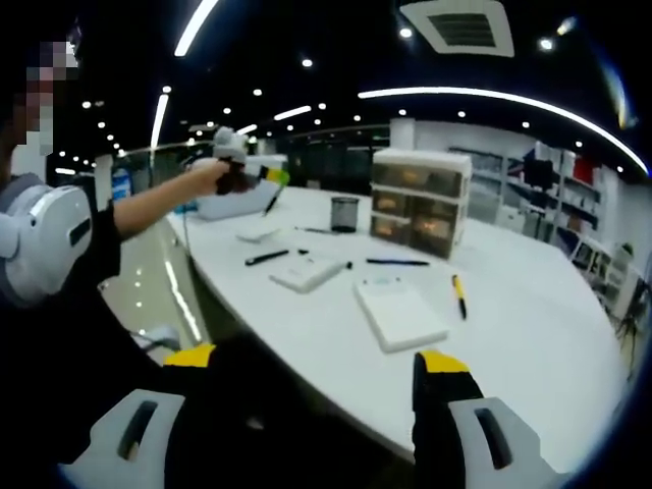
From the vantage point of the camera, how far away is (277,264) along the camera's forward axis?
0.419 meters

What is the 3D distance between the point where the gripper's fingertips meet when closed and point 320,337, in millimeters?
119

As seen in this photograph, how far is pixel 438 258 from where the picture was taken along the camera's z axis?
0.438 metres

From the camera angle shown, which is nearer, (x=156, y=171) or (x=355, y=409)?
(x=355, y=409)

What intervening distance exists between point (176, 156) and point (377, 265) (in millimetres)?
7268

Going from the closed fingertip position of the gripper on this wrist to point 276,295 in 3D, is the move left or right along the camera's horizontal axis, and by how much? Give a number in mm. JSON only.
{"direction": "left", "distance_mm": 76}

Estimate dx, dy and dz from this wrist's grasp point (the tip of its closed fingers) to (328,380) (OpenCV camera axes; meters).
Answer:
(-0.003, 0.067, 0.053)

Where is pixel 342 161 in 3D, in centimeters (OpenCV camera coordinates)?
(60.9, -239.0, 533.0)

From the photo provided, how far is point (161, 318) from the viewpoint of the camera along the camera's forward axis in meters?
1.315

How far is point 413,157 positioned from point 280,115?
5863mm

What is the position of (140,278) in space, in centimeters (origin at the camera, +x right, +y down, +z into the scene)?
(-205.3, 30.3, 183.3)

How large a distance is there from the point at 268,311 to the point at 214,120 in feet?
21.482

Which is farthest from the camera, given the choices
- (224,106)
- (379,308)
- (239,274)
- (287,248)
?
(224,106)

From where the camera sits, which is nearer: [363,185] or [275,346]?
[275,346]

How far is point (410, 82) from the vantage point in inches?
108.80

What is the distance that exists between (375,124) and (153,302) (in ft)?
19.141

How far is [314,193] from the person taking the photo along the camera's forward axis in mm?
1505

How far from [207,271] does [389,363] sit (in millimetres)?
355

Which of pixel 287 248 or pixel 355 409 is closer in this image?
pixel 355 409

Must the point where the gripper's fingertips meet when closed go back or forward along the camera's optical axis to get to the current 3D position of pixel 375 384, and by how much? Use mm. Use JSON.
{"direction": "forward", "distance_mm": 46}

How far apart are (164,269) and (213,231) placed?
2058mm

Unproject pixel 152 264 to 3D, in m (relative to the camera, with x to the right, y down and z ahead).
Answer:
(-2.148, 0.157, 2.171)

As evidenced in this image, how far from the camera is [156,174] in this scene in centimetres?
499.6

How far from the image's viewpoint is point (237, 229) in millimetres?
647

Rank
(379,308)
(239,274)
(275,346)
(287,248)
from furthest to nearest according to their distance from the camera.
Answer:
(287,248) → (239,274) → (379,308) → (275,346)

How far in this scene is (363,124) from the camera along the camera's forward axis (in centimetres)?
493.1

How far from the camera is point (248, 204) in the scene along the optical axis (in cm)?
85.6
